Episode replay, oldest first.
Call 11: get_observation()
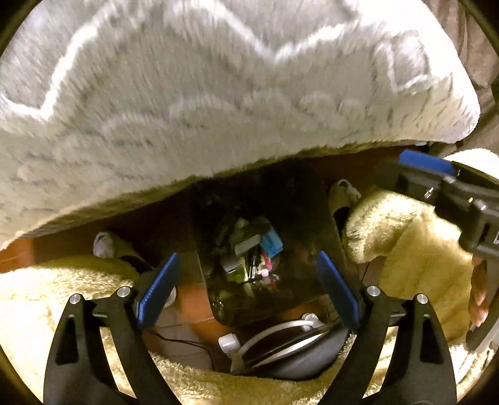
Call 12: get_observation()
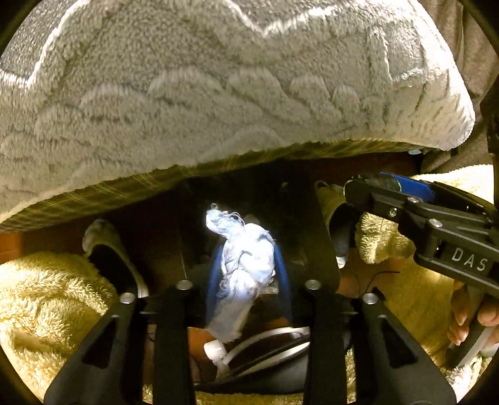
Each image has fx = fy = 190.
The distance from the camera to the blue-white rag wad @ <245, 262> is 94 mm.
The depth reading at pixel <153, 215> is 385 mm.
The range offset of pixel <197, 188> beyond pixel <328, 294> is 150 mm.
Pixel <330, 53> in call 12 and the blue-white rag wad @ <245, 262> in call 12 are 114 mm apart.
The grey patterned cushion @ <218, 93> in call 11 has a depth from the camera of 71 mm.
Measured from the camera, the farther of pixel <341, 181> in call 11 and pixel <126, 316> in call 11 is pixel <341, 181> in call 11.
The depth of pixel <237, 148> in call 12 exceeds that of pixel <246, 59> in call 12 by 56 mm.
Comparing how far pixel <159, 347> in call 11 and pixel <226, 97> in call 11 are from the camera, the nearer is pixel <226, 97> in call 11.
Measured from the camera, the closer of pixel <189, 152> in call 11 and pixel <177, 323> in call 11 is pixel <189, 152> in call 11.
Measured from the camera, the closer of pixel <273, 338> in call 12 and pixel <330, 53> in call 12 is pixel <330, 53> in call 12.
